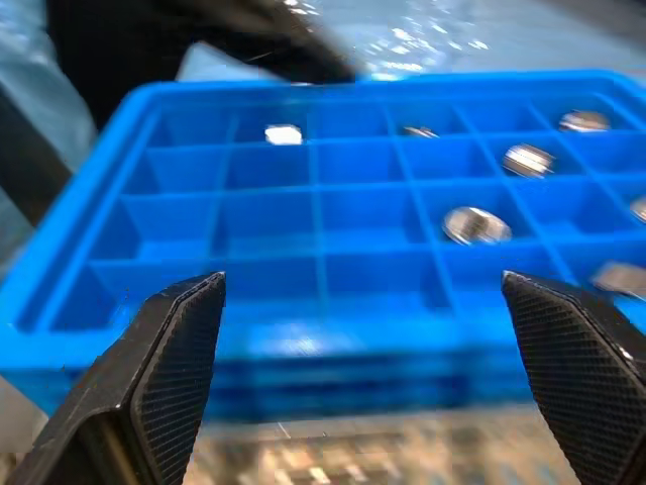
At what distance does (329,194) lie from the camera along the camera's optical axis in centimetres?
22.4

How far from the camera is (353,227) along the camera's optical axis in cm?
23.7

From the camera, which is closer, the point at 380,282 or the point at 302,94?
the point at 380,282

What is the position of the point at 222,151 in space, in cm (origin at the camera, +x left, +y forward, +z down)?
(6.0, 25.2, -6.0)

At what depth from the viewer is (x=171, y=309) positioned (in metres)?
0.075

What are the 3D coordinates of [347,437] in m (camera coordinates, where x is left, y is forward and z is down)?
(-0.013, 0.163, 0.079)

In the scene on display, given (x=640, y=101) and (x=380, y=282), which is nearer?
(x=380, y=282)

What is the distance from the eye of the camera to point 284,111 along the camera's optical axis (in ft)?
0.949

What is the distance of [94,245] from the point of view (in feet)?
0.635

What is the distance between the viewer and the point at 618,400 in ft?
0.206

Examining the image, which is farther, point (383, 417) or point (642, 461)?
point (383, 417)

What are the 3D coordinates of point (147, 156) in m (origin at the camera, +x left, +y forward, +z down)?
(0.111, 0.258, -0.058)

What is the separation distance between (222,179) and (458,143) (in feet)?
0.503

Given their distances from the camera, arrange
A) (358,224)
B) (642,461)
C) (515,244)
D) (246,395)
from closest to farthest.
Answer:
(642,461) → (246,395) → (515,244) → (358,224)

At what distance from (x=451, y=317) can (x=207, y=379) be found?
3.45 inches

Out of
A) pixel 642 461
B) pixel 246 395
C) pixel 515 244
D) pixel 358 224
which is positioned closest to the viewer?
pixel 642 461

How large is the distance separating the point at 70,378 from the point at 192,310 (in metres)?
0.088

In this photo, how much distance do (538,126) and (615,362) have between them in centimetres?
26.8

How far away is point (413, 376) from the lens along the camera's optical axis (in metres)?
0.147

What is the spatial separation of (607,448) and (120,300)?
0.201 metres

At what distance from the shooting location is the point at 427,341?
132 mm

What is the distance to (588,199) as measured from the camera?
23.2 cm

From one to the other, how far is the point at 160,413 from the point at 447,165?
243 millimetres
